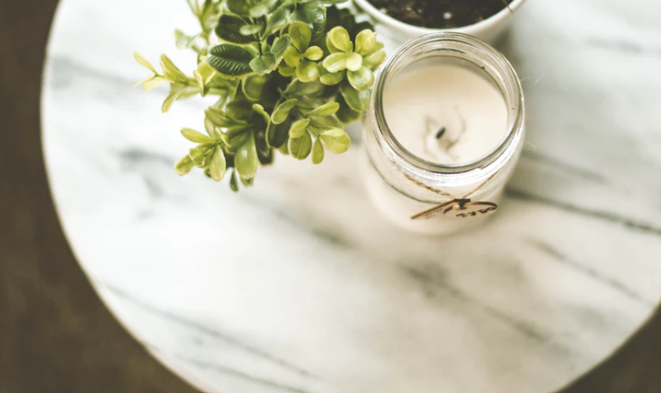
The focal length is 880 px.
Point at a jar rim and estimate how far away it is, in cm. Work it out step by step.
Pixel: (503, 84)
Edge pixels: (374, 128), (518, 79)
Span in pixels = sqrt((518 - 374)^2 + (128 - 79)^2) = 152 px
True span ≈ 7.7 cm
Distance from the camera = focal length * true span / span in pixels = 880 * 7.7 / 152 = 44.6 cm
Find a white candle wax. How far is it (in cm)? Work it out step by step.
Pixel: (445, 114)
Edge pixels: (385, 101), (507, 127)
Span in pixels = sqrt((507 - 385)^2 + (127 - 101)^2) = 125 px
True span ≈ 6.9 cm
Distance from the camera = focal length * true span / span in pixels = 880 * 6.9 / 125 = 48.6 cm
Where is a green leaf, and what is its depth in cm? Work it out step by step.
Pixel: (229, 60)
Edge pixels: (209, 54), (252, 69)
Span in pixels = sqrt((252 - 209)^2 + (69 - 54)^2) = 46 px
True span ≈ 2.2 cm
Distance from the camera = focal length * true span / span in pixels = 880 * 2.2 / 46 = 42.1 cm
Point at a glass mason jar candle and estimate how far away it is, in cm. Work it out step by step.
Pixel: (442, 132)
Edge pixels: (423, 232), (462, 34)
Span in pixels = sqrt((462 - 423)^2 + (232 - 34)^2) = 202 px
True span ≈ 11.1 cm
Distance from the camera = focal length * true span / span in pixels = 880 * 11.1 / 202 = 48.4 cm
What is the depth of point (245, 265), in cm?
56.1
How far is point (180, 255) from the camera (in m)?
0.567
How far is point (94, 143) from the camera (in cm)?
58.8
